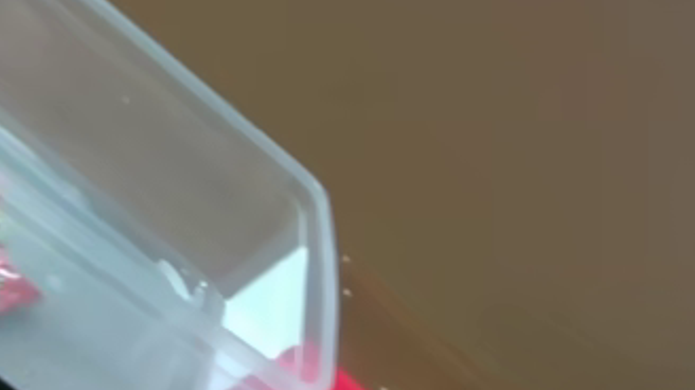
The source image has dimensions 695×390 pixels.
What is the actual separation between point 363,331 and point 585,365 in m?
0.27

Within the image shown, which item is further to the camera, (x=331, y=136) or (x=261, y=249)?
(x=331, y=136)

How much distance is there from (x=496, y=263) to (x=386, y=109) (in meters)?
0.18

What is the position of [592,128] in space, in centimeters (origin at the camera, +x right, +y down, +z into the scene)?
(20.0, -5.4, 61.4)

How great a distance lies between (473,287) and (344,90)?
0.749ft

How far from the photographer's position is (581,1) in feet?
1.88

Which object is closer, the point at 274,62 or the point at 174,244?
the point at 174,244

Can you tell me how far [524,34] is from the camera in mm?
582

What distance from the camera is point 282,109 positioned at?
604mm

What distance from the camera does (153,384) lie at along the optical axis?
337mm

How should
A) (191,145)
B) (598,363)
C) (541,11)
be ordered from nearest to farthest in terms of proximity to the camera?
1. (191,145)
2. (541,11)
3. (598,363)

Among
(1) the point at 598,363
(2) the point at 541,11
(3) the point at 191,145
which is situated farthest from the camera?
(1) the point at 598,363

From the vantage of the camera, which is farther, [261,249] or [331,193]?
[331,193]

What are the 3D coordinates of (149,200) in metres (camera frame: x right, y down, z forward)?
(-0.116, 0.003, 0.392)

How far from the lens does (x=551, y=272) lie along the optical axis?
66.9 centimetres

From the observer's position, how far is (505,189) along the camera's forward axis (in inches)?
25.05

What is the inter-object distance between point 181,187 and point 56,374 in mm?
133

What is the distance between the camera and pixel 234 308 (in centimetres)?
38.9

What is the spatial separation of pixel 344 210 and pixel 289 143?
0.269 ft

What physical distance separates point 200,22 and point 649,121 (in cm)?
38.0

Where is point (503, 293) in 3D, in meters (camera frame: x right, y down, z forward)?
(0.145, 0.094, 0.678)

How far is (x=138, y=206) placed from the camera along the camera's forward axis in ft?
1.30

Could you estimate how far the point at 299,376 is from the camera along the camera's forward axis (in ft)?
0.88
